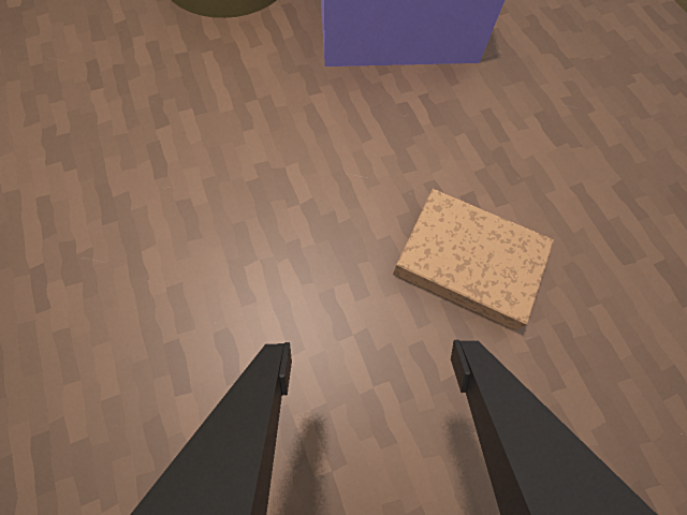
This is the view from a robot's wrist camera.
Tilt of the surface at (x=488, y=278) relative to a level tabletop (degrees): 0°
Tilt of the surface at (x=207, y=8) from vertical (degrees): 0°
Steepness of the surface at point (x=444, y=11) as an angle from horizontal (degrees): 90°
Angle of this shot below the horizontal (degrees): 68°
